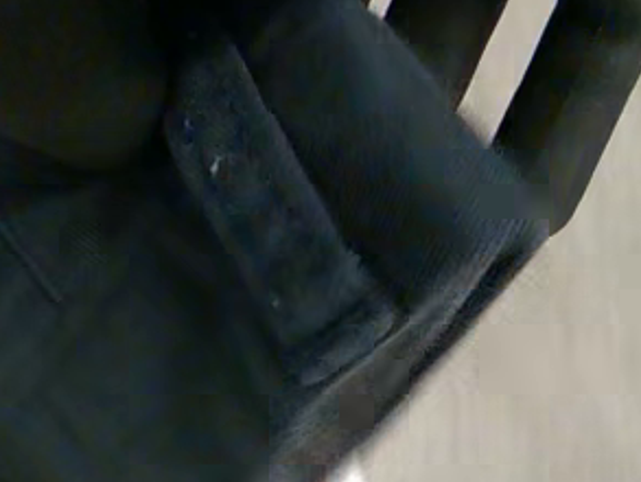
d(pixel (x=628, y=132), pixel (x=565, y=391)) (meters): 0.185
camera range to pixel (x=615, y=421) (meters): 0.619
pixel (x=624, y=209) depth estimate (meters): 0.600
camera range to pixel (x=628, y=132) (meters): 0.594
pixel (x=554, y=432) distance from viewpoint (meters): 0.632
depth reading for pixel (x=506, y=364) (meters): 0.636
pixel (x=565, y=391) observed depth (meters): 0.626
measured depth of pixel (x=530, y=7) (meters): 0.600
